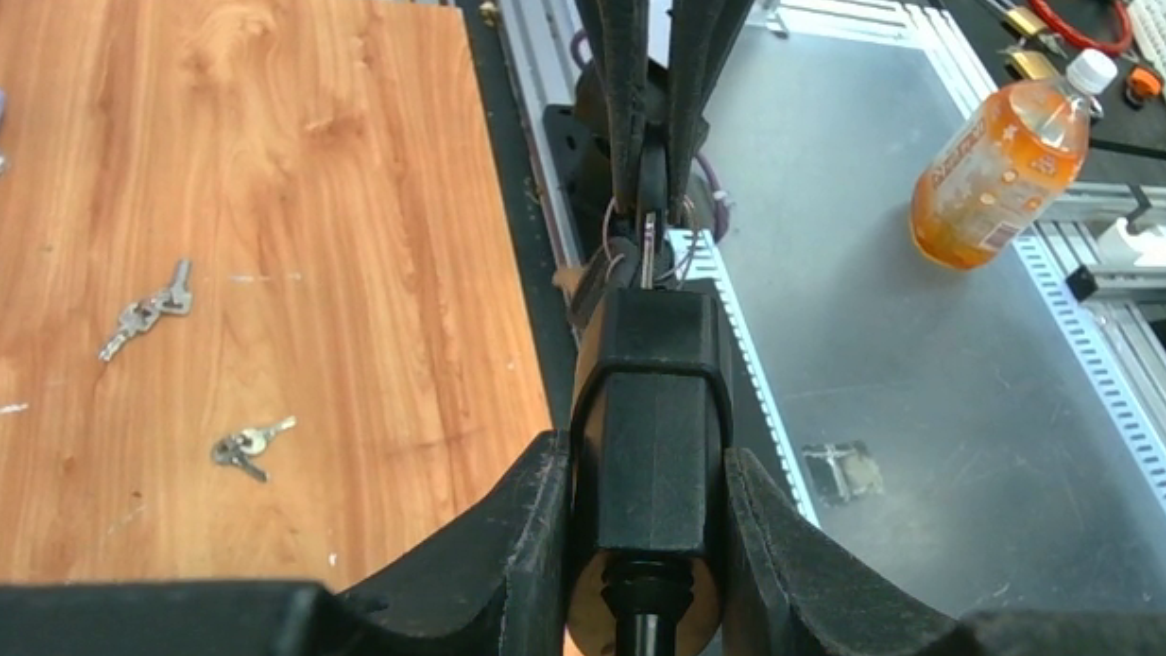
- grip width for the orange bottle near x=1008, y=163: 0.093 meters.
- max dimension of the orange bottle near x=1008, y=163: 0.206 meters.
